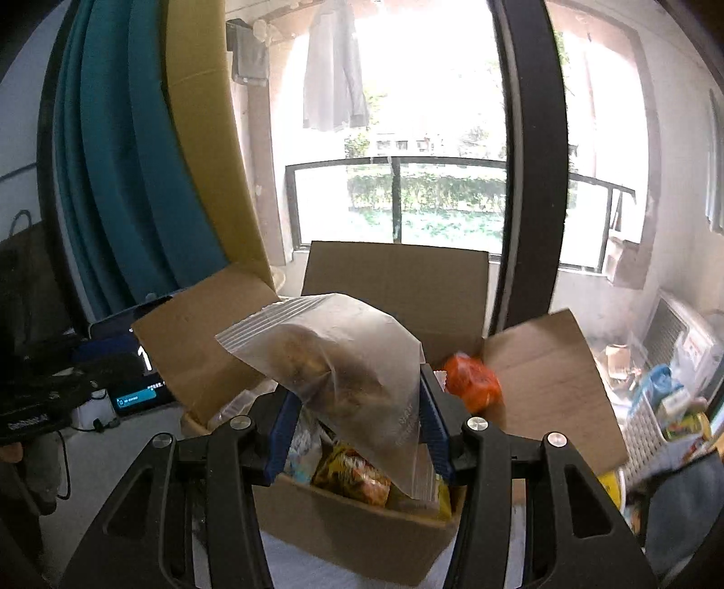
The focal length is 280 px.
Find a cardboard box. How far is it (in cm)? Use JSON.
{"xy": [433, 291], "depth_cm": 34.8}
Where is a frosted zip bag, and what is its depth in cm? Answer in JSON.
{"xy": [350, 363], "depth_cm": 9.5}
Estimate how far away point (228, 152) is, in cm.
28.9
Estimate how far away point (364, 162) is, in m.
1.63
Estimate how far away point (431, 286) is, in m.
0.35
